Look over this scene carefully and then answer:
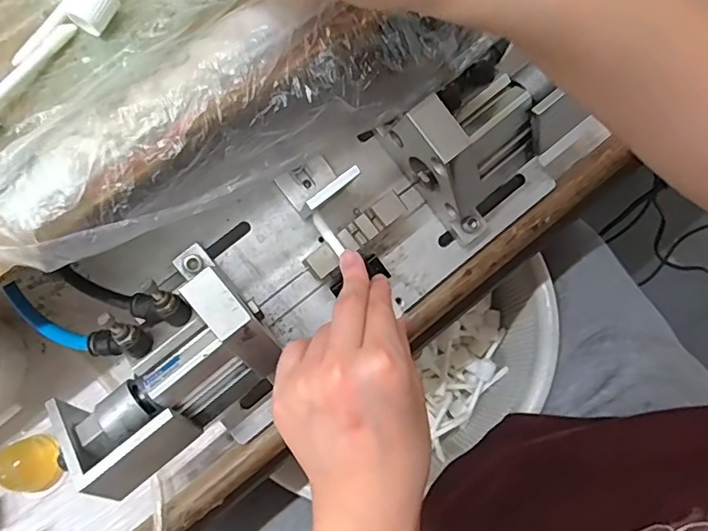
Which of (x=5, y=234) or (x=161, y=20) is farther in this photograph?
(x=161, y=20)

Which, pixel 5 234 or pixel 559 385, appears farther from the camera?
pixel 559 385

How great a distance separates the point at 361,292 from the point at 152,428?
131mm

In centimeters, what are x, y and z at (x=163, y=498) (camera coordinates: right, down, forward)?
(-12.6, 15.3, 34.9)

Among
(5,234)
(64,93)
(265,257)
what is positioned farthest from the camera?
(265,257)

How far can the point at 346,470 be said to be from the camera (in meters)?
0.25

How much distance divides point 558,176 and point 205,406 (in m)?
0.29

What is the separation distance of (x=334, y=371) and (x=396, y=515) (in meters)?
0.07

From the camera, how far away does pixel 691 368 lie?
51.4 centimetres

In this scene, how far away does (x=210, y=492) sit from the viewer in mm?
351

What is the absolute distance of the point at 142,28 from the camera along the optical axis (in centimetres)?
27.6

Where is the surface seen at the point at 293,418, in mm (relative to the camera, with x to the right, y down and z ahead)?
(-29, 72, 254)

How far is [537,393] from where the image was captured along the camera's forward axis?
1.745ft

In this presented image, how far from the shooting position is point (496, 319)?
64.1 centimetres

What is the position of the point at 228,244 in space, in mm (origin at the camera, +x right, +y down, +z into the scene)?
(-82, -14, 351)

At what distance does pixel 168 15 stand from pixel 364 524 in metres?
0.27

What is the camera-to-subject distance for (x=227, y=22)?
0.26 meters

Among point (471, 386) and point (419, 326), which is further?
point (471, 386)

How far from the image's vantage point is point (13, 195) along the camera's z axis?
23.2cm

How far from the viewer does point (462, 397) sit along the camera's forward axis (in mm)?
622

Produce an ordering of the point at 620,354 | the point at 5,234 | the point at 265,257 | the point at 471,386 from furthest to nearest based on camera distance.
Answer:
the point at 471,386, the point at 620,354, the point at 265,257, the point at 5,234

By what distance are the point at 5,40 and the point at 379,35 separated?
0.20 m

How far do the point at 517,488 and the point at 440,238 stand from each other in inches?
6.76
